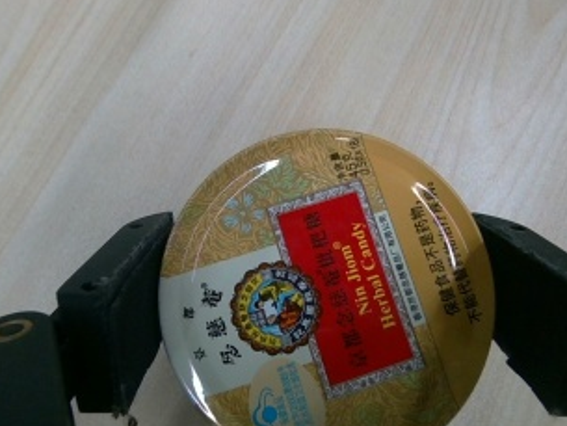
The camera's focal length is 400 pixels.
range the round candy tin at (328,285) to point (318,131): 3.1 centimetres
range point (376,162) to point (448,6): 9.6 centimetres
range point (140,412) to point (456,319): 9.1 centimetres
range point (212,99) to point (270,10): 3.8 centimetres
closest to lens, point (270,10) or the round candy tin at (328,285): the round candy tin at (328,285)
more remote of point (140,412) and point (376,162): point (140,412)
